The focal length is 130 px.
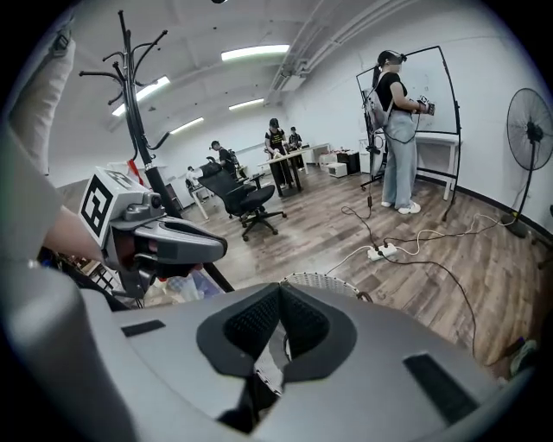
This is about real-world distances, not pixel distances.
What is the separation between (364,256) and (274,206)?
1.669 meters

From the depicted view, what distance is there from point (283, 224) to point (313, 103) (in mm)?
3943

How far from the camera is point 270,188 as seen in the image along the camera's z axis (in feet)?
5.184

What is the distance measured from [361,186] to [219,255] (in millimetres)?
2197

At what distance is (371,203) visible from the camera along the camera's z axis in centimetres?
132.5

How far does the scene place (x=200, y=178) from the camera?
4.769 ft

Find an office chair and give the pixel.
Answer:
[246, 199]

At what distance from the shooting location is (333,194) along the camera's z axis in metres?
1.991

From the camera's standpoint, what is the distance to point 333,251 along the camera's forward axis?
103.6cm

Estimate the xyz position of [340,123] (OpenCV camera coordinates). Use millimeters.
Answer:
(1485, -2412, 2635)

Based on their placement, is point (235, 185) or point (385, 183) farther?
point (235, 185)

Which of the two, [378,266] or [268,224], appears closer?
[378,266]

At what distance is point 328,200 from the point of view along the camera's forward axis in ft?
6.108

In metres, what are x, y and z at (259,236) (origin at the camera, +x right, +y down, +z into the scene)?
(-0.249, 0.184, 1.598)

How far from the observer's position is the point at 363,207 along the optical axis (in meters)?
1.432

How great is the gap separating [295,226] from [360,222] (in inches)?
28.67

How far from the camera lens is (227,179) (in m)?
1.702

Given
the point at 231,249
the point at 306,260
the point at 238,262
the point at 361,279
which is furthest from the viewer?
the point at 231,249
